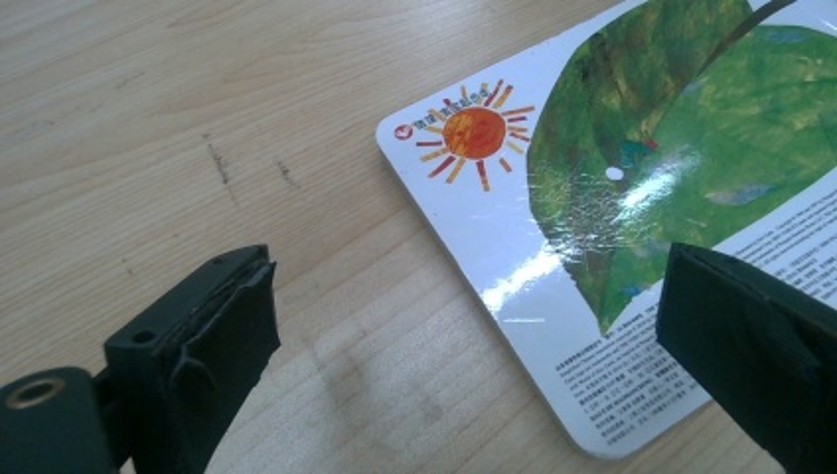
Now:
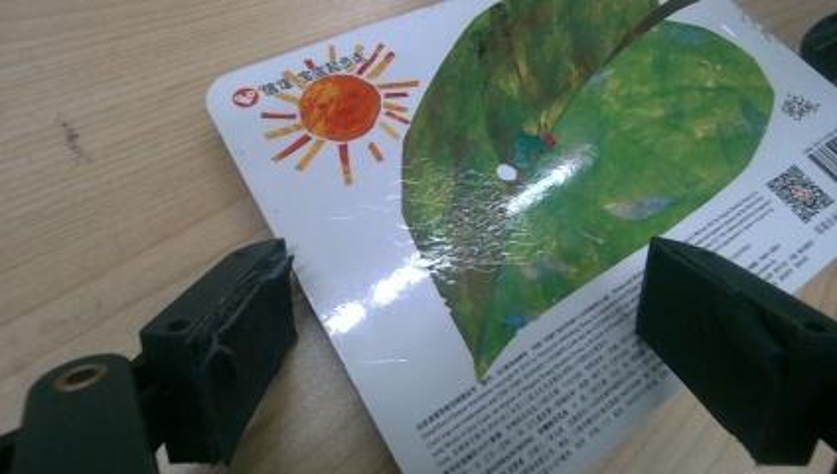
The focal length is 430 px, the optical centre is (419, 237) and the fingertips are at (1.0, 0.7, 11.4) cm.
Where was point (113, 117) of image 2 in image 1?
[309, 155]
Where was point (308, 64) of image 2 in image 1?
[446, 102]
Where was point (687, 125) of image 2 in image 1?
[786, 118]
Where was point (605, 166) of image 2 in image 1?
[704, 162]
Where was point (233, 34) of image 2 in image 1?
[383, 84]
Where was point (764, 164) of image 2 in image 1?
out of view
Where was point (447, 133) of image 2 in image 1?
[561, 146]
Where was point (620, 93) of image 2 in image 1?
[716, 97]
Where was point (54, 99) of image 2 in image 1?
[270, 147]
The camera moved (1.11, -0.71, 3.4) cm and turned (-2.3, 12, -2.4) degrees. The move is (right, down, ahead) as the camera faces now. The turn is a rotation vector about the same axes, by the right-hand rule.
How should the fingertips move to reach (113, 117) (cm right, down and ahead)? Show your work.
Same point in image 1: (309, 155)
Lens distortion: small
Corrected for the turn = (309, 155) rotated by (2.3, -12, 2.4) degrees = (209, 123)
Disparity in x = 209 - 113 = 96 px
Pixels from centre = 209 - 419 = -210 px
Depth = (focal length × move right - pixels from centre × move ahead) / disparity = (430 × 1.11 - (-210) × 3.4) / 96 = (477.3 - (-714)) / 96 = 1191.3 / 96 = 12.4 cm
Right of the camera = (x - centre x) × depth / focal length = (113 - 419) × 12.4 / 430 = -8.8 cm
Down from the camera = (y - centre y) × depth / focal length = (117 - 237) × 12.4 / 430 = -3.5 cm
From the fingertips = (right, down, depth) - fingertips = (-8.8, -3.5, 12.4) - (1.0, 0.7, 11.4) = (-9.8, -4.2, 1.0) cm
Is that point where the fingertips would close? no
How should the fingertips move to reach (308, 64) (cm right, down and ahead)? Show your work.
Same point in image 1: (446, 102)
Lens distortion: small
Corrected for the turn = (446, 102) rotated by (2.3, -12, 2.4) degrees = (361, 81)
Disparity in x = 361 - 308 = 53 px
Pixels from centre = 361 - 419 = -58 px
Depth = (focal length × move right - pixels from centre × move ahead) / disparity = (430 × 1.11 - (-58) × 3.4) / 53 = (477.3 - (-197.2)) / 53 = 674.5 / 53 = 12.7 cm
Right of the camera = (x - centre x) × depth / focal length = (308 - 419) × 12.7 / 430 = -3.3 cm
Down from the camera = (y - centre y) × depth / focal length = (64 - 237) × 12.7 / 430 = -5.1 cm
From the fingertips = (right, down, depth) - fingertips = (-3.3, -5.1, 12.7) - (1.0, 0.7, 11.4) = (-4.3, -5.8, 1.3) cm
Is that point where the fingertips would close? no
